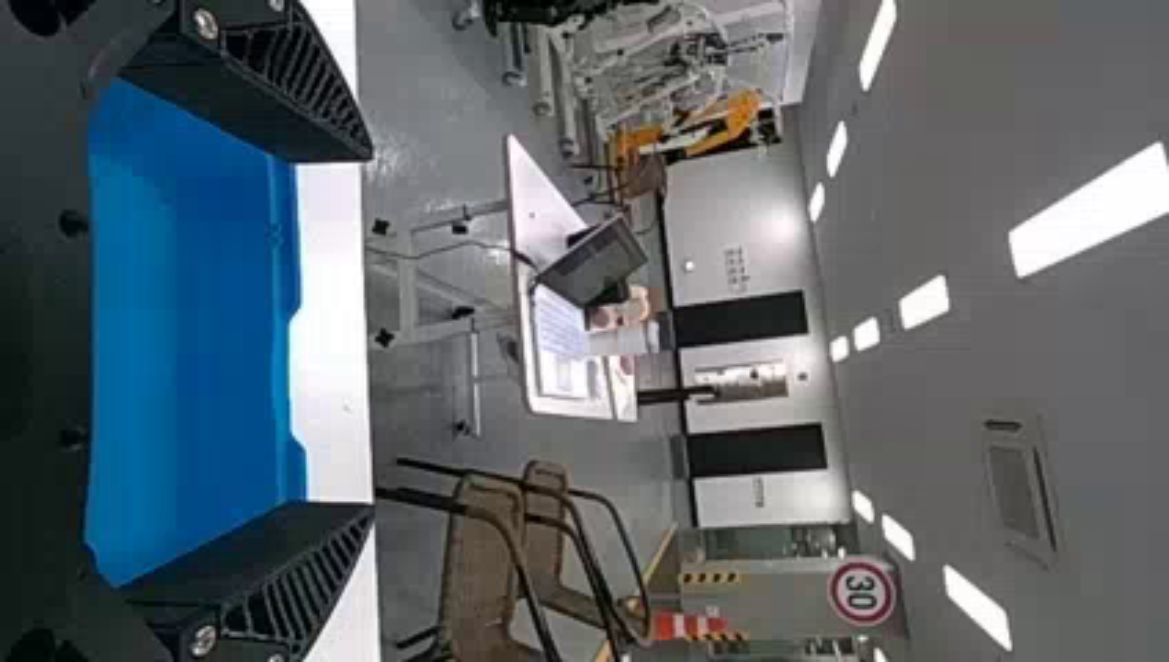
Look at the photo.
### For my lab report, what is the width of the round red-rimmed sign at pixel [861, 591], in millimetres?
446 millimetres

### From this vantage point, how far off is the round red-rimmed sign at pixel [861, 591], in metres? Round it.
4.35 metres

